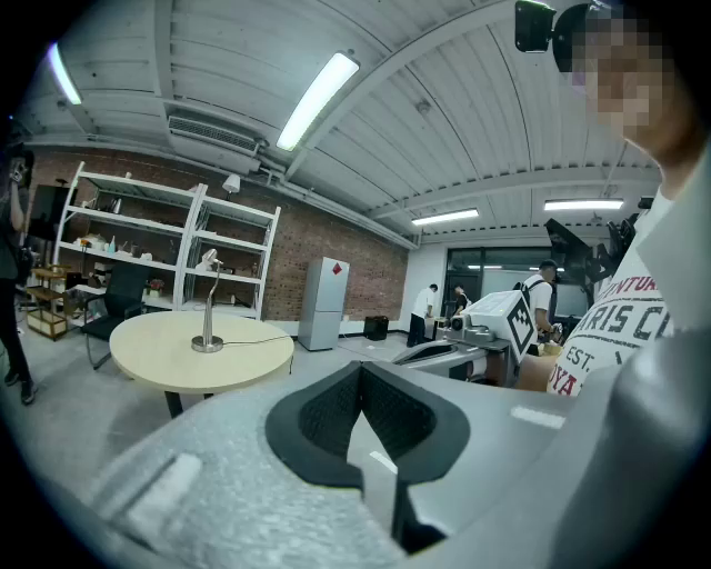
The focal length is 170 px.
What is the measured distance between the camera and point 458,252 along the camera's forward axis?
12.884 ft

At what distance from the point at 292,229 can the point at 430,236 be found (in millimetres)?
3453

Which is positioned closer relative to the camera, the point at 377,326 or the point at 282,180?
the point at 282,180

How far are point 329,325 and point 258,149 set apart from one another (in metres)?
2.771

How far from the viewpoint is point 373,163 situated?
2.004 meters

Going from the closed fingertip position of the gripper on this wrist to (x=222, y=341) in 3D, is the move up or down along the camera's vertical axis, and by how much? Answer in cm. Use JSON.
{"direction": "down", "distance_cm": 22.0}

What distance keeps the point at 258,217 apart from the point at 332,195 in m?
1.605

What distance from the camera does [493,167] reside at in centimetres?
145.3

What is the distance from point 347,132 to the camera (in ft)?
4.980

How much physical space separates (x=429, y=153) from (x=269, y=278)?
2.827 meters

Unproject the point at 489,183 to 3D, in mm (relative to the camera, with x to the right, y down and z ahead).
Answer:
(1761, -1307, 1664)

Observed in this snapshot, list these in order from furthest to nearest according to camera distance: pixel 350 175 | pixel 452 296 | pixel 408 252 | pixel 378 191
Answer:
1. pixel 408 252
2. pixel 452 296
3. pixel 378 191
4. pixel 350 175

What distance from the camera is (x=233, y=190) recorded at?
1597 millimetres

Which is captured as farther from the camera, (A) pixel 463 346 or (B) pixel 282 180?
(B) pixel 282 180

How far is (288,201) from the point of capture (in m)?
2.561

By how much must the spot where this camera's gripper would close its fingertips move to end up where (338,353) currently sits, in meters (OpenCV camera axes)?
(-0.286, 1.083, 2.428)

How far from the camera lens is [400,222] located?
3861 mm

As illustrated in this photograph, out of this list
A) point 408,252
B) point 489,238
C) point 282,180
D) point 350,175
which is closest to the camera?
point 282,180

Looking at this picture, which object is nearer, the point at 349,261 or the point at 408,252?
the point at 349,261

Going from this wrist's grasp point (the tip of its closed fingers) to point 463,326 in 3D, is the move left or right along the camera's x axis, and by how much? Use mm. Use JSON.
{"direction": "right", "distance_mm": 133}

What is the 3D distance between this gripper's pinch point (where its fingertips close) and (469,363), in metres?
0.117

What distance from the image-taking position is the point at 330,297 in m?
2.553

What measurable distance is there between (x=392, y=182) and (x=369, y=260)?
1811 millimetres

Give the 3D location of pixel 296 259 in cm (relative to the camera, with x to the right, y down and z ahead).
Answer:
(-101.3, -39.7, 273.5)

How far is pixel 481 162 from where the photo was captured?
4.819 feet

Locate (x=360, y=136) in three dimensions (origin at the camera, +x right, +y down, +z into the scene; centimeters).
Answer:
(5.4, -167.6, 154.7)

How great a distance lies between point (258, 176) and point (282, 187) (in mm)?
446
